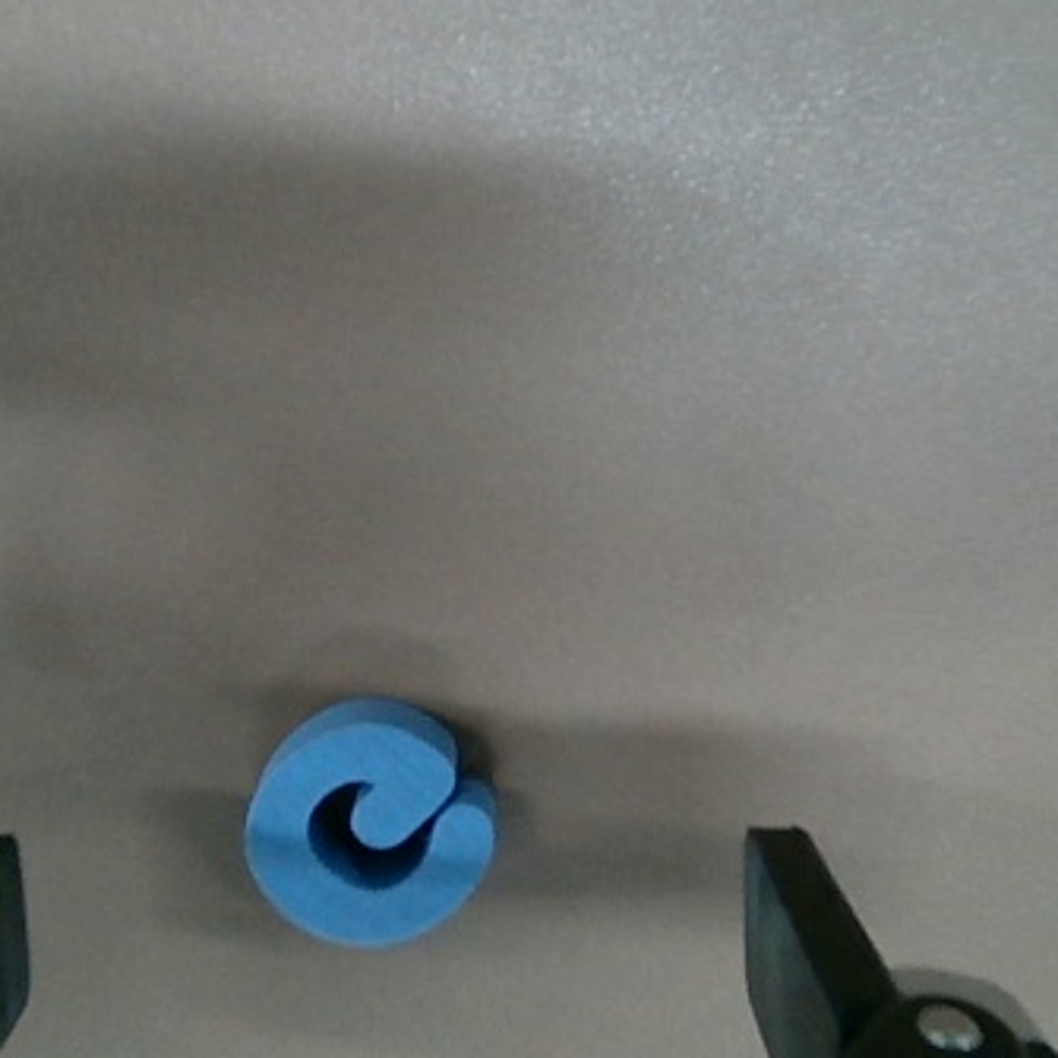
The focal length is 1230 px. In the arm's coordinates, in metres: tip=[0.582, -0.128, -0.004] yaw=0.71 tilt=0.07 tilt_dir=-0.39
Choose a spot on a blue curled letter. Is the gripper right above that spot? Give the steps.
Blue curled letter: pixel (367, 829)
Spot straight below the gripper: (388, 850)
Error right in the picture ≈ -0.002 m
Error up in the picture ≈ 0.005 m
Picture right, in the arm's axes = (cos(yaw), sin(yaw)) = (cos(0.71), sin(0.71)) = (0.758, 0.652)
Picture up, in the arm's axes = (-sin(yaw), cos(yaw)) = (-0.652, 0.758)
Move = error right × picture right + error up × picture up = -0.002 × (0.758, 0.652) + 0.005 × (-0.652, 0.758) = (-0.005, 0.002) m
New position = tip + move = (0.582, -0.128) + (-0.005, 0.002) = (0.577, -0.126) m
Length of the move = √((-0.005)² + 0.002²) = 0.005 m
Lined up (within 0.02 m)? 0.005 < 0.02, so yes
